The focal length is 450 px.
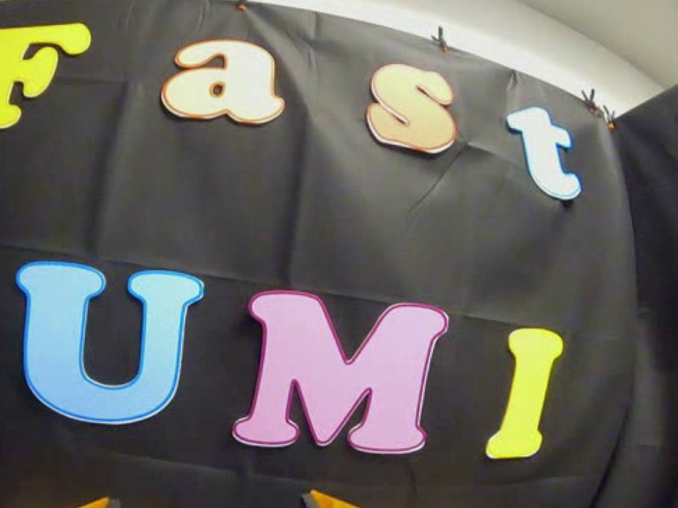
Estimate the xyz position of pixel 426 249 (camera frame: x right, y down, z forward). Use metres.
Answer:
(0.161, -0.011, 0.802)

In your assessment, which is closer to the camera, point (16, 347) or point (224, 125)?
point (16, 347)

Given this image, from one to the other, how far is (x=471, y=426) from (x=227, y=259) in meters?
0.566

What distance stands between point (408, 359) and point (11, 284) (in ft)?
2.288

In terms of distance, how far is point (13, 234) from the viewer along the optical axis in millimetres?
606

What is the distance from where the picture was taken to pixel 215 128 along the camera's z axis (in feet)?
2.502

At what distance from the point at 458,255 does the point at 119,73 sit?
754 mm

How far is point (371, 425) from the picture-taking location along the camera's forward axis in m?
0.710

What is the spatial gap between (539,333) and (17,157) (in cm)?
105.9

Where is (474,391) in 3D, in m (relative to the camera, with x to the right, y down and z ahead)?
(0.264, 0.273, 0.767)

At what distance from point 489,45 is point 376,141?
54.0cm

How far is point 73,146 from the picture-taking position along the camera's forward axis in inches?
26.24

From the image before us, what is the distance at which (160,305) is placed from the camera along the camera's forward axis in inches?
26.25

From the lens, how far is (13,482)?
0.540 m

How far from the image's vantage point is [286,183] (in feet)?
2.521

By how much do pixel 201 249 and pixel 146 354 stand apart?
0.217 meters

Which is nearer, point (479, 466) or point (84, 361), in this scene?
point (84, 361)

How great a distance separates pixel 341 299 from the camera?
2.427ft

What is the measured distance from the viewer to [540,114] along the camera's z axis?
0.980 meters

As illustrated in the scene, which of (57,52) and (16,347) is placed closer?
(16,347)

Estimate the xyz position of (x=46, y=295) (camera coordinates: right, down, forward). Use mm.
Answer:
(-470, 69, 605)
